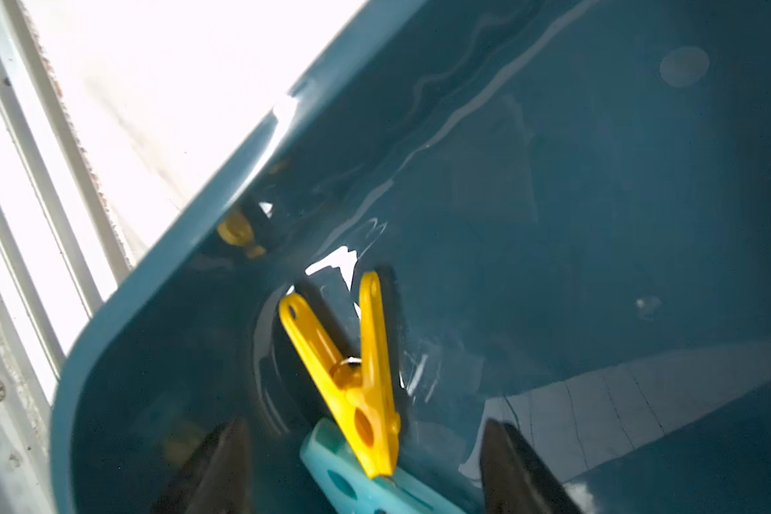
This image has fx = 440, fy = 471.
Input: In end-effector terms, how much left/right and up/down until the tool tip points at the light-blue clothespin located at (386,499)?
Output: 0.2 inches to the right, 1.8 inches down.
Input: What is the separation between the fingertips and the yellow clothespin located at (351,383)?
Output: Around 1.4 inches.
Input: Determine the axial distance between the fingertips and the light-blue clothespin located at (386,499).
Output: Around 0.7 inches.
